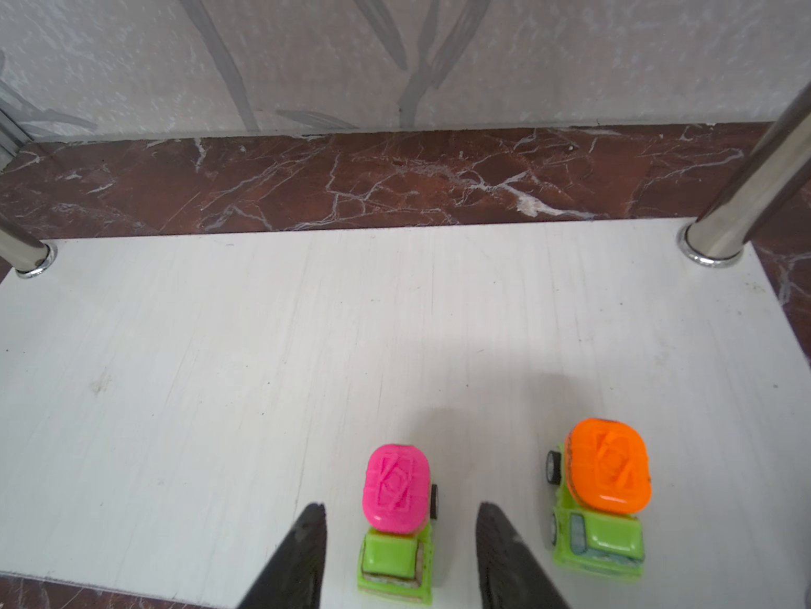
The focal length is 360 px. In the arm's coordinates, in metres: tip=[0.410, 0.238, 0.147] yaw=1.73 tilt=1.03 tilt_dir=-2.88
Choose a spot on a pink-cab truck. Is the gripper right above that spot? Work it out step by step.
Pink-cab truck: at (401, 494)
Spot straight below the gripper: (411, 528)
Error right in the image ≈ -0.003 m
Error up in the image ≈ 0.011 m
Image right, in the arm's axes = (cos(yaw), sin(yaw)) = (cos(1.73), sin(1.73)) = (-0.159, 0.987)
Image up, in the arm's axes = (-sin(yaw), cos(yaw)) = (-0.987, -0.159)
Move = error right * image right + error up * image up = -0.003 * (-0.159, 0.987) + 0.011 * (-0.987, -0.159) = (-0.010, -0.005) m
Goal = tip + move = (0.410, 0.238) + (-0.010, -0.005) = (0.400, 0.233) m
Distance to move = sqrt((-0.010)^2 + (-0.005)^2) = 0.011 m
Lined up (within 0.02 m)? 0.011 < 0.02, so yes
